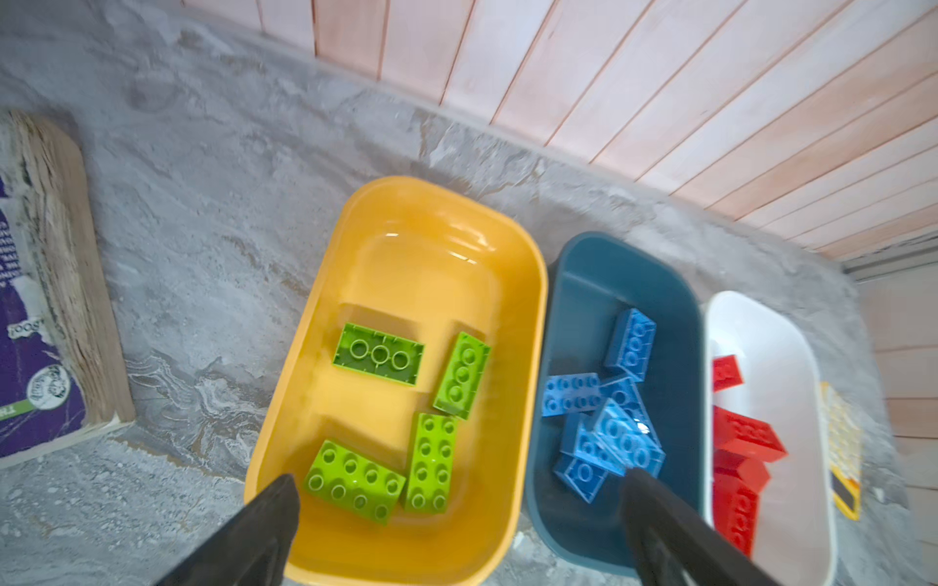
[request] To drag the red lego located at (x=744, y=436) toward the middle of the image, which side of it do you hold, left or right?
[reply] Left.
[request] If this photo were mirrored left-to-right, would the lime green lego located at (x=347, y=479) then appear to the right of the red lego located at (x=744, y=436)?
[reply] Yes.
